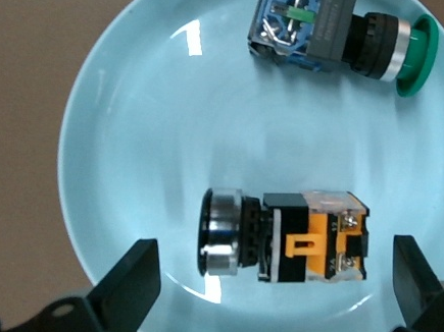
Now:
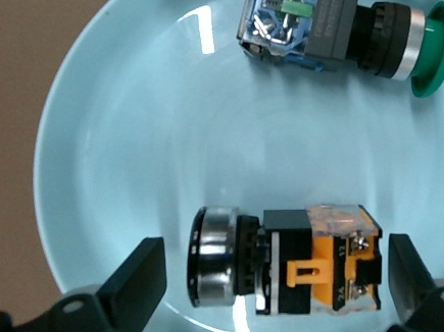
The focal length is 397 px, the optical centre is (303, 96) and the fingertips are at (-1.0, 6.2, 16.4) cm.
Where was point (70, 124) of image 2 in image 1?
[91, 113]
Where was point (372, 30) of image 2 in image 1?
[365, 36]
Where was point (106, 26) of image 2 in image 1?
[129, 23]
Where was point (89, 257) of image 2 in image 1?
[103, 233]
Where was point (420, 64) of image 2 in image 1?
[404, 68]
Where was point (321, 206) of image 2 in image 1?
[313, 192]
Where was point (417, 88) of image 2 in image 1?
[402, 88]
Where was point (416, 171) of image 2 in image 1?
[399, 163]
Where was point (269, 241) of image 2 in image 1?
[271, 216]
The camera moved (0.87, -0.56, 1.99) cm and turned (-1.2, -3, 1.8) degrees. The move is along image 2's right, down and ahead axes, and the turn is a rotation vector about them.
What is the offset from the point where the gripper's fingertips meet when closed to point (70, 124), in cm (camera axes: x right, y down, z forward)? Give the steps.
Match in image 1: (91, 113)
Lens distortion: small
Without the rotation = (91, 113) rotated by (1.2, 3, -1.8) degrees = (118, 110)
Parallax in x = 118 - 70 = 48 px
Pixels from centre = 118 - 303 = -185 px
Depth = (focal length * move right - pixels from centre * move ahead) / parallax = (397 * 0.87 - (-185) * 1.99) / 48 = (345.39 - (-368.15)) / 48 = 713.54 / 48 = 14.9 cm
Right of the camera = (x - centre x) * depth / focal length = (70 - 303) * 14.9 / 397 = -8.7 cm
Down from the camera = (y - centre y) * depth / focal length = (124 - 96) * 14.9 / 397 = 1.1 cm
Offset = (right, down, depth) - fingertips = (-8.7, 1.1, 14.9) - (-1.0, 6.2, 16.4) = (-7.7, -5.1, -1.5) cm
Is that point where the fingertips would close? no
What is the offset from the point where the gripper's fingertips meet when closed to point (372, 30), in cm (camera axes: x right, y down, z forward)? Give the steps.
Match in image 1: (365, 36)
Lens distortion: small
Without the rotation = (365, 36) rotated by (1.2, 3, -1.8) degrees = (385, 25)
Parallax in x = 385 - 372 = 13 px
Pixels from centre = 385 - 303 = 82 px
Depth = (focal length * move right - pixels from centre * move ahead) / parallax = (397 * 0.87 - 82 * 1.99) / 13 = (345.39 - 163.18) / 13 = 182.21 / 13 = 14.0 cm
Right of the camera = (x - centre x) * depth / focal length = (372 - 303) * 14.0 / 397 = 2.4 cm
Down from the camera = (y - centre y) * depth / focal length = (30 - 96) * 14.0 / 397 = -2.3 cm
Offset = (right, down, depth) - fingertips = (2.4, -2.3, 14.0) - (-1.0, 6.2, 16.4) = (3.4, -8.5, -2.4) cm
Is that point where the fingertips would close? no
